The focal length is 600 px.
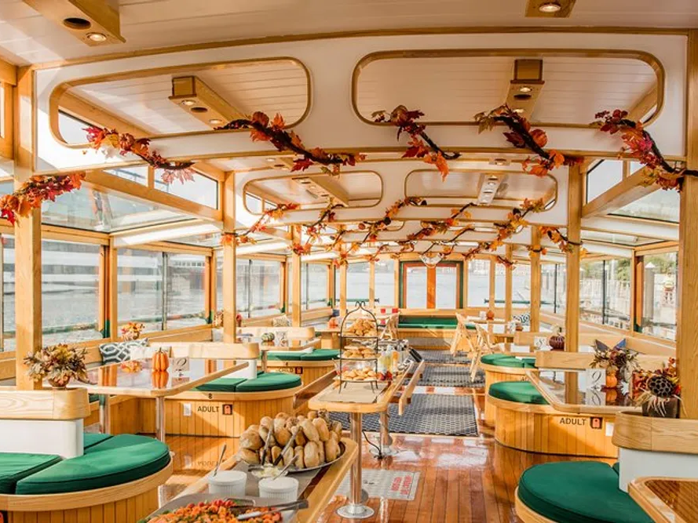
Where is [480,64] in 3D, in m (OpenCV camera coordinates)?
(0.85, -1.28, 3.88)

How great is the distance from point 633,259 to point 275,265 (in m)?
7.57

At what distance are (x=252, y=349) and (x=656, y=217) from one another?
16.5ft

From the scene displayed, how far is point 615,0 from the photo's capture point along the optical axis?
2.72m

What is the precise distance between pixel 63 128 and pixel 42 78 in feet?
2.52

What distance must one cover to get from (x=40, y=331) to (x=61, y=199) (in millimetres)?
3109

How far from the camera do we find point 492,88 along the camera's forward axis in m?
4.36

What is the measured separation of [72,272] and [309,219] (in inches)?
116

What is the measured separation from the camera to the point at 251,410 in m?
6.93

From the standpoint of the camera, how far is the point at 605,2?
108 inches

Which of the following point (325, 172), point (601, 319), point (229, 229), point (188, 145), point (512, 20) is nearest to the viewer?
point (512, 20)

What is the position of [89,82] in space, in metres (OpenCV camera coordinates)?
(-1.55, -1.07, 3.59)

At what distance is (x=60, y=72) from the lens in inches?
145

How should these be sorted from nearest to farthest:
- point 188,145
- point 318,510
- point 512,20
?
point 318,510 < point 512,20 < point 188,145

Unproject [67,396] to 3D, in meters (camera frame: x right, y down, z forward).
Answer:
(-1.76, 0.84, 3.76)

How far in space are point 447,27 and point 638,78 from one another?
5.81 feet

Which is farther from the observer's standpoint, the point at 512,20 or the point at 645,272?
the point at 645,272

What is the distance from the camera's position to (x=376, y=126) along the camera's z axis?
3.31 meters

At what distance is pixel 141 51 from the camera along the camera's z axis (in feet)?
11.1

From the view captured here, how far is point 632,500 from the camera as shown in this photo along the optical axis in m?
3.08

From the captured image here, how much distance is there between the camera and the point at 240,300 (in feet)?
38.9

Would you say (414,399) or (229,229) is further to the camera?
(414,399)

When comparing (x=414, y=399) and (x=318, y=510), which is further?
(x=414, y=399)
